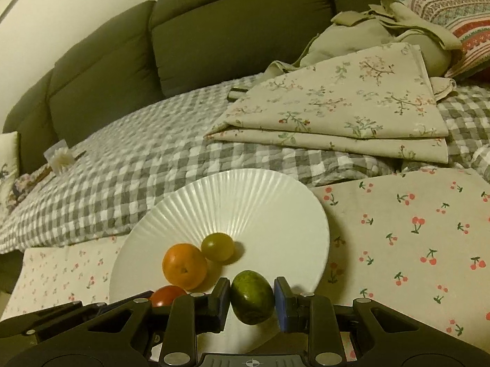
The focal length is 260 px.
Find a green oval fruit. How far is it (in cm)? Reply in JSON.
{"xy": [252, 295], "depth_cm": 12.6}
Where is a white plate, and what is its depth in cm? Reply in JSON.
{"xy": [273, 217], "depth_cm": 24.6}
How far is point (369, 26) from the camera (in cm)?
36.7
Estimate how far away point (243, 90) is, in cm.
45.9
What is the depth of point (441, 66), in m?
0.265
